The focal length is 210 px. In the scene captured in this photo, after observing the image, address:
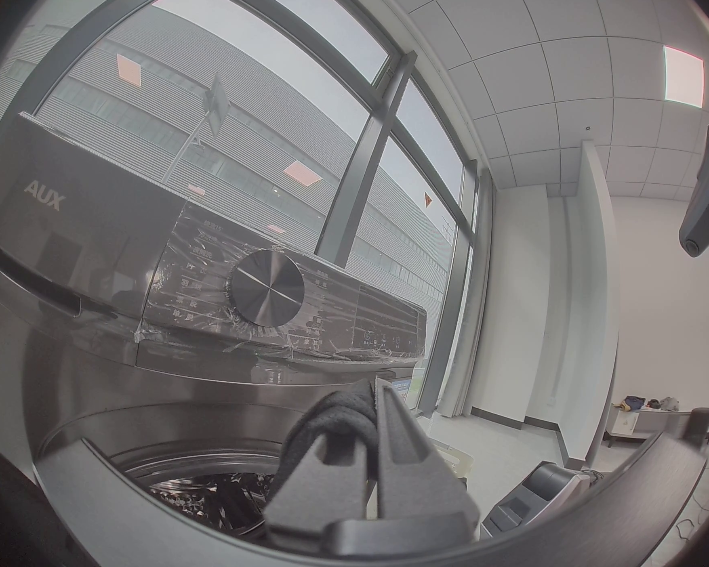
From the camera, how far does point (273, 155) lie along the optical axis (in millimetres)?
785

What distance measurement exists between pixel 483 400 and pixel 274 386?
8.267ft

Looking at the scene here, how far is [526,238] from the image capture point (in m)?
1.961

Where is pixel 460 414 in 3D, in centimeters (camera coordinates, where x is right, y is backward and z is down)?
(110.9, -187.8, 141.7)

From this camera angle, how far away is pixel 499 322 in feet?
6.468

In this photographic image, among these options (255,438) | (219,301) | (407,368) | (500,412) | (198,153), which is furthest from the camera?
(500,412)

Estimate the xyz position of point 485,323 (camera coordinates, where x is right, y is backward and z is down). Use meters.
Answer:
(1.445, -2.063, 0.457)

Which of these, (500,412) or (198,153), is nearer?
(198,153)

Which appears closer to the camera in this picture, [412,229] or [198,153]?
[198,153]

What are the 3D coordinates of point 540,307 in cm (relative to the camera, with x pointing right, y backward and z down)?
(195.0, -172.2, 27.7)

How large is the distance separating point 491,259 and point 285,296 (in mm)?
2627

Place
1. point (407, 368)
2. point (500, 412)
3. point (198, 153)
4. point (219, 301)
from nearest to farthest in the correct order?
point (219, 301) < point (407, 368) < point (198, 153) < point (500, 412)

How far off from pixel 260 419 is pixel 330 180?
106.1 cm

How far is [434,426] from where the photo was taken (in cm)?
158.6

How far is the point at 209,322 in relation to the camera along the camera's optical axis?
132mm

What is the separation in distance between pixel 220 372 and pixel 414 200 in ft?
5.267

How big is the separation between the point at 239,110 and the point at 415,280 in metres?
1.498

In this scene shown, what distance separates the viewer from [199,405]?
0.140m

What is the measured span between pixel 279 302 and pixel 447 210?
2111mm

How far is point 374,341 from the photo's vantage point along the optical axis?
0.856 feet

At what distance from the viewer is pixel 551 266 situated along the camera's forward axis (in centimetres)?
180.0

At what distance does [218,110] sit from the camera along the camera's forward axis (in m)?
0.585
